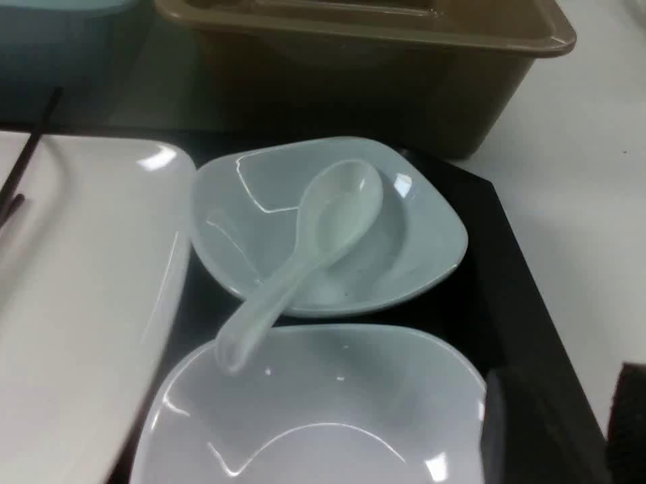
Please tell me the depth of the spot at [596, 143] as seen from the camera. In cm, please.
I'd say 41.6 centimetres.

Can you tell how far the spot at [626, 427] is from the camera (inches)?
Looks like 4.1 inches.

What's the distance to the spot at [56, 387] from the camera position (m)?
Estimated at 0.246 metres.

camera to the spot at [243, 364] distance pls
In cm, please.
Estimated at 25.7 centimetres.

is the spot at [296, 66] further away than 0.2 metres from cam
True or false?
True

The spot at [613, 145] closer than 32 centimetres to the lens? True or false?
False

